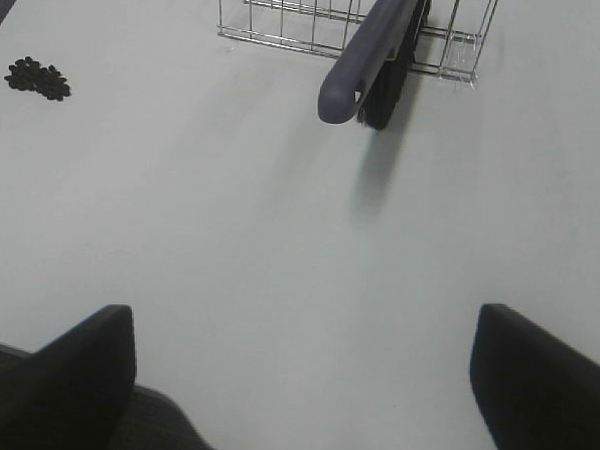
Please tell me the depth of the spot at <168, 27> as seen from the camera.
Roughly 586 millimetres from the viewpoint.
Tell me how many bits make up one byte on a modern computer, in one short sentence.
One byte is made up of eight bits.
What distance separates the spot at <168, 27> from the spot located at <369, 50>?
~326 millimetres
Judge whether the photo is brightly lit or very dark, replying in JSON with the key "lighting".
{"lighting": "brightly lit"}
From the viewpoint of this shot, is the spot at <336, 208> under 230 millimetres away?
nope
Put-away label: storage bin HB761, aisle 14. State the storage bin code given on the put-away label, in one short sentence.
The storage bin code is HB761.
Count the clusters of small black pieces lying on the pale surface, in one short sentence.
There is one cluster of small black pieces.
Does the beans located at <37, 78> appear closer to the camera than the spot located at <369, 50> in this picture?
nope
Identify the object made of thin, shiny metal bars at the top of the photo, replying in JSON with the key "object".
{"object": "wire rack"}
